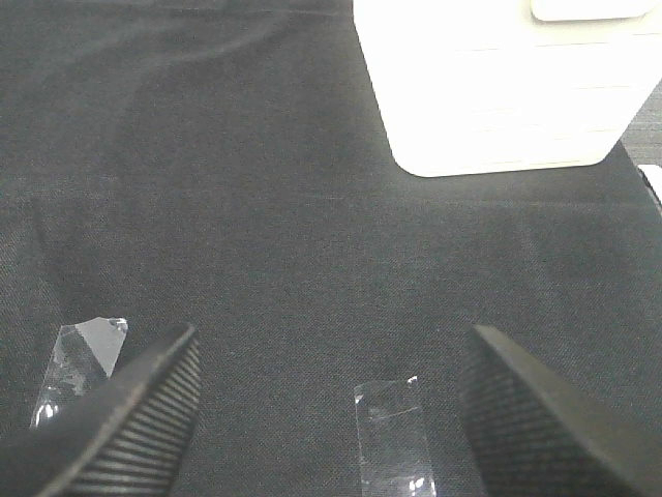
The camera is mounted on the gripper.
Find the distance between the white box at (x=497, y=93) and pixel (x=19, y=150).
About 44.3 centimetres.
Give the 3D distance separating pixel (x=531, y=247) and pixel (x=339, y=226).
About 16.9 centimetres.
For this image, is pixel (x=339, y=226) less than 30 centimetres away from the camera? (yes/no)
No.
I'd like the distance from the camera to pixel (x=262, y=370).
About 37.9 centimetres.
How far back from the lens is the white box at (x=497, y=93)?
About 41.2 centimetres.
